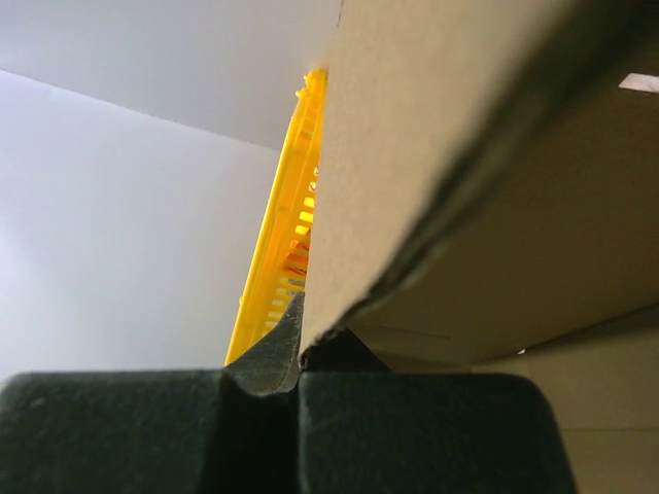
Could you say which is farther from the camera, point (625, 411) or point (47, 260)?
point (47, 260)

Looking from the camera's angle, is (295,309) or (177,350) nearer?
(295,309)

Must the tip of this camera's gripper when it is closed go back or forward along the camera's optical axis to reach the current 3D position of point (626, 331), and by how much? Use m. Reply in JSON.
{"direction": "forward", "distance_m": 0.081}

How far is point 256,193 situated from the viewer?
0.88m

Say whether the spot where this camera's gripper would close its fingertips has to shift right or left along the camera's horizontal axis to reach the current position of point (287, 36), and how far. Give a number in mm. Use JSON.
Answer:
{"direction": "left", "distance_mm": 64}

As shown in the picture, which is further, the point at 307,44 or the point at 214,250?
the point at 214,250

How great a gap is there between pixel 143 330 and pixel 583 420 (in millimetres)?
702

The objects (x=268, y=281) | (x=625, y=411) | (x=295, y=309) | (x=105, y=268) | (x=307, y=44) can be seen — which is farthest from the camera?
(x=105, y=268)

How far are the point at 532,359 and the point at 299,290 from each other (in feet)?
0.79

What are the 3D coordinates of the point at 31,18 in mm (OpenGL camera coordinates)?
(-499, 384, -665)

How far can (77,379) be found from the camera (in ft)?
0.11

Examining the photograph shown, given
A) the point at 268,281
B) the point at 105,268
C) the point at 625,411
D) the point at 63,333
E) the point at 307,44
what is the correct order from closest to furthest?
the point at 625,411 → the point at 268,281 → the point at 307,44 → the point at 63,333 → the point at 105,268

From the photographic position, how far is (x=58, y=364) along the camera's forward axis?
68.6cm

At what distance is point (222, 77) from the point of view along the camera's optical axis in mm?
734

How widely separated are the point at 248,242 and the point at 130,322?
0.27 metres

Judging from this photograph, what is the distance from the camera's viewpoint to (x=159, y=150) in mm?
853

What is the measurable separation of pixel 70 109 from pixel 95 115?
4.8 cm

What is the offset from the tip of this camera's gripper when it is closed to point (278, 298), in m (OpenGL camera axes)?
(-0.052, -0.034, -0.291)

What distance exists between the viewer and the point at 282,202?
375mm

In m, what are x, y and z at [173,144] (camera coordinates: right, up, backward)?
(-0.342, 0.225, -0.867)

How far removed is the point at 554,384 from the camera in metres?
0.27

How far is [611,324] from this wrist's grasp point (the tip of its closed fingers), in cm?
19.6

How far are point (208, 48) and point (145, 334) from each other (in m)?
0.52

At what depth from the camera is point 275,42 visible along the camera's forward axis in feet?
2.11

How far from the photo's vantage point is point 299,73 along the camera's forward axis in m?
0.70

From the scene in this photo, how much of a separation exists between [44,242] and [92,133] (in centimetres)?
24.5

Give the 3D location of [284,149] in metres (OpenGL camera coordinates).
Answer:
(-0.041, 0.086, -0.351)
